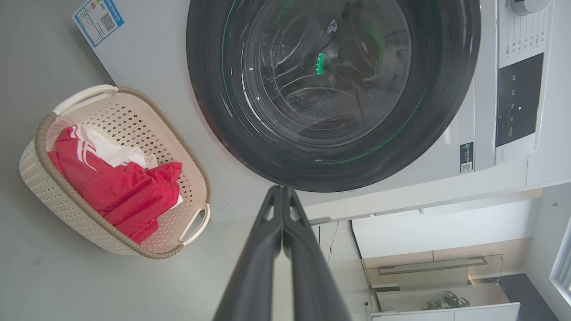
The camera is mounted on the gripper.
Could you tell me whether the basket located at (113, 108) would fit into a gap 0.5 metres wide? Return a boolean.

True

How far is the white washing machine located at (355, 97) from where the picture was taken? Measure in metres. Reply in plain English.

0.415 metres.

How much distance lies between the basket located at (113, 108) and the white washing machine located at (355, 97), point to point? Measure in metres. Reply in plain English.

Roughly 0.443 metres in a straight line.

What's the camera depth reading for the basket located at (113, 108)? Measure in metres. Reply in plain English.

Roughly 0.379 metres from the viewpoint.

